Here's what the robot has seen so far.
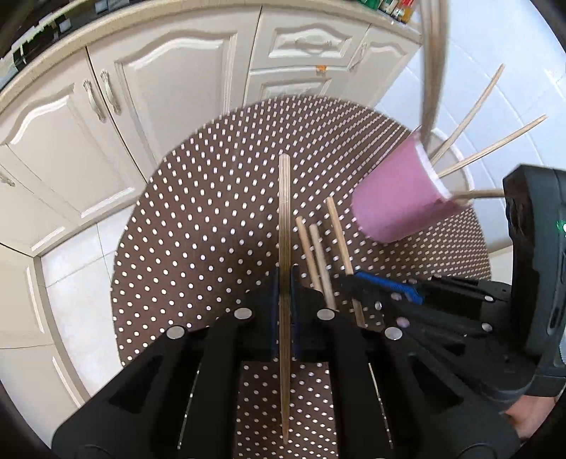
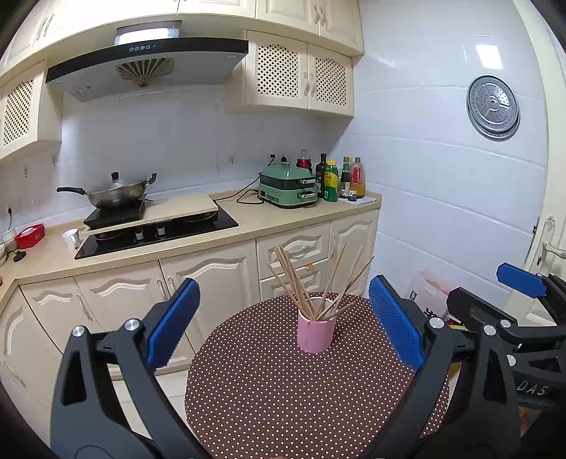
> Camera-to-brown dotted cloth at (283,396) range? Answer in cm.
~30.8 centimetres
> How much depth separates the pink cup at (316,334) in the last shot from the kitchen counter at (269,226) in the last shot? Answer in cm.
~51.1 centimetres
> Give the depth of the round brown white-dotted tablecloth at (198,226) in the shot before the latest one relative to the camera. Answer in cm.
~18.3 centimetres
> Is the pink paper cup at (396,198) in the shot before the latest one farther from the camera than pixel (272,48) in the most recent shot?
no
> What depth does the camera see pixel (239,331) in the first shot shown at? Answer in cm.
~7.1 centimetres
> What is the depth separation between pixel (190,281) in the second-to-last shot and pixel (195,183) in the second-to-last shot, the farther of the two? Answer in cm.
~3.1 centimetres
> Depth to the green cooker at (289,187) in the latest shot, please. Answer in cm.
~106.8 centimetres
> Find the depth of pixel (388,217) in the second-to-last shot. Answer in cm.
~18.3 centimetres
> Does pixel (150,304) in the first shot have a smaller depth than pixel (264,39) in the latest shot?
yes
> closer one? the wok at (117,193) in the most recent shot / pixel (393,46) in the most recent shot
the wok at (117,193) in the most recent shot
